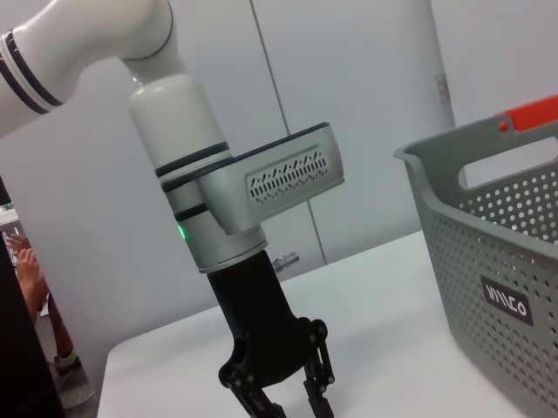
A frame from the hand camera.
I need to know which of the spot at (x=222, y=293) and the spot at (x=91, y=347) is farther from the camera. spot at (x=91, y=347)
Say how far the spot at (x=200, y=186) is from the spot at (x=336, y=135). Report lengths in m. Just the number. 0.470
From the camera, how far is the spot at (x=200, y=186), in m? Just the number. 0.393
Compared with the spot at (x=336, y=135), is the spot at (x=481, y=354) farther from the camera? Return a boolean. false
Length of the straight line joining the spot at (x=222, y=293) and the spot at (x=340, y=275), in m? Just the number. 0.383
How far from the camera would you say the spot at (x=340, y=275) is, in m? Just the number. 0.772
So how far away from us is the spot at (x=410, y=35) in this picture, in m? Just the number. 0.811
